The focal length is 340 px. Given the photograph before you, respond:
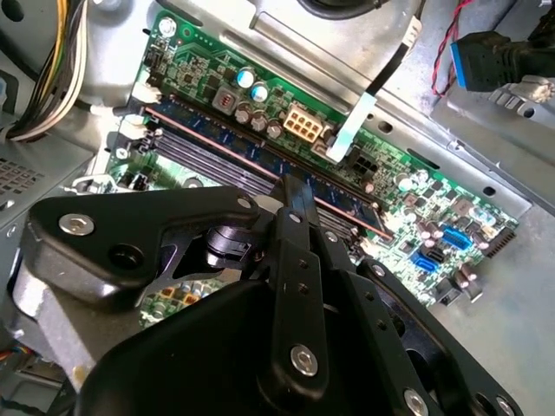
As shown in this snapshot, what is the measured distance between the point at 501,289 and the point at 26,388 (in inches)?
12.18

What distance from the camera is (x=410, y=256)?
0.766 feet

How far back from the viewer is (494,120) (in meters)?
0.15

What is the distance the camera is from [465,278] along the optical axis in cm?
23.2

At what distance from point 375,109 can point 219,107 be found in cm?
8.7

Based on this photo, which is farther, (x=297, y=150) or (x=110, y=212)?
(x=297, y=150)

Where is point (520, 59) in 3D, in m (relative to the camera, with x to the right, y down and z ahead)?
(0.090, -0.055, 0.125)

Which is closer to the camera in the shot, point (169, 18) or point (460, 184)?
point (169, 18)

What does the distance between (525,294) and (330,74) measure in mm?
174

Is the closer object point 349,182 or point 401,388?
point 401,388

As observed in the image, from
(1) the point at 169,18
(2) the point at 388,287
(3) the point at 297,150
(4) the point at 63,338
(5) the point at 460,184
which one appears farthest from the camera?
(5) the point at 460,184

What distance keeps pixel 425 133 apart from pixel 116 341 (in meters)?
0.20

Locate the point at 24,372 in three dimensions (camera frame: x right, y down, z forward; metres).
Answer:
(-0.164, 0.108, 0.222)

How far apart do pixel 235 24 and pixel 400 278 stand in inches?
7.62

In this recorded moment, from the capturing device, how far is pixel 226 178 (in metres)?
0.20

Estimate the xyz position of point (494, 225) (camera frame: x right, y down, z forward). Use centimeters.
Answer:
(14.1, 1.2, 22.0)

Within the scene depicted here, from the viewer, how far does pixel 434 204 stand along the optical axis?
0.21 meters

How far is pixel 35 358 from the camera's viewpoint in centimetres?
22.8

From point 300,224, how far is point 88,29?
152 millimetres

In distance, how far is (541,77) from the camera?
12.1 centimetres

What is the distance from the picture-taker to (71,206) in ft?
0.24

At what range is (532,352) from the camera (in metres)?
0.19

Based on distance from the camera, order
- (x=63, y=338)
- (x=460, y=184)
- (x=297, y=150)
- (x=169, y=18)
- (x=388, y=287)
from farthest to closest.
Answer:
(x=460, y=184) → (x=297, y=150) → (x=169, y=18) → (x=388, y=287) → (x=63, y=338)
